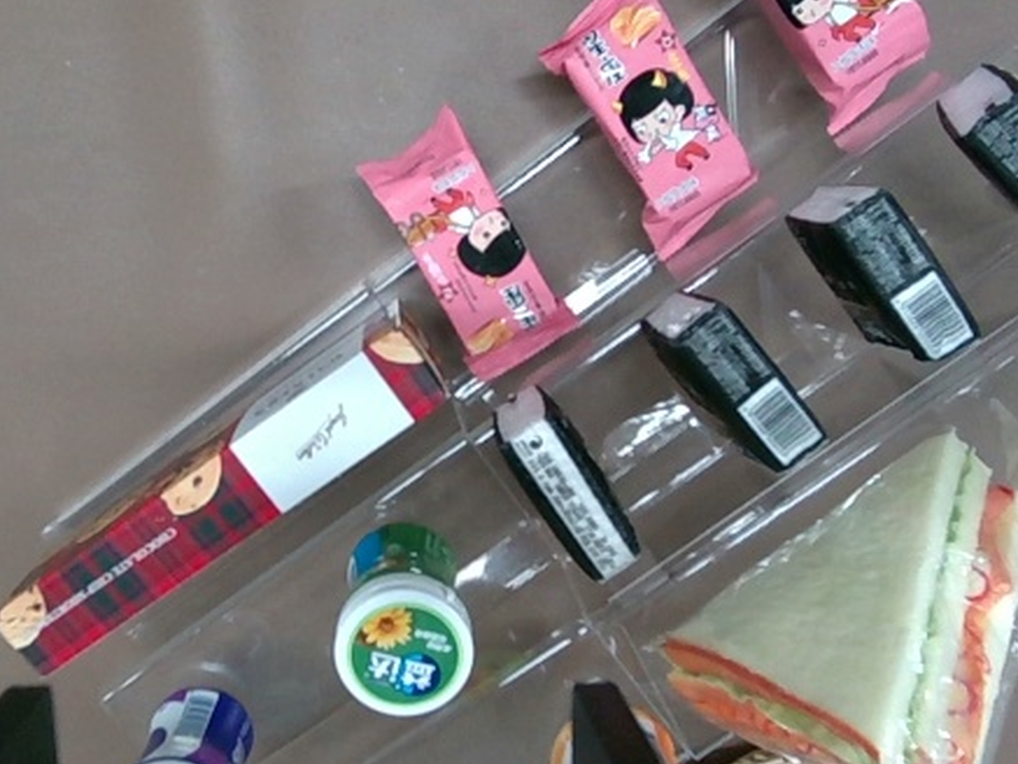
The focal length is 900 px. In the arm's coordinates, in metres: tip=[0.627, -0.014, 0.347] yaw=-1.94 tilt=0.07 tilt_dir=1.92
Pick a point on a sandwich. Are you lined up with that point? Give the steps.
Sandwich: at (851, 658)
Going straight down, the gripper lands at: (387, 411)
Error right in the image ~ 0.152 m
Error up in the image ~ -0.057 m
Image right, in the arm's axes = (cos(yaw), sin(yaw)) = (cos(-1.94), sin(-1.94)) = (-0.361, -0.933)
Image up, in the arm's axes = (-sin(yaw), cos(yaw)) = (0.933, -0.361)
Move = error right * image right + error up * image up = 0.152 * (-0.361, -0.933) + (-0.057) * (0.933, -0.361) = (-0.108, -0.121) m
Target = tip + move = (0.627, -0.014) + (-0.108, -0.121) = (0.519, -0.135) m
Length of the move = sqrt((-0.108)**2 + (-0.121)**2) = 0.162 m
Lined up (within 0.02 m)? 0.162 >= 0.02, so no
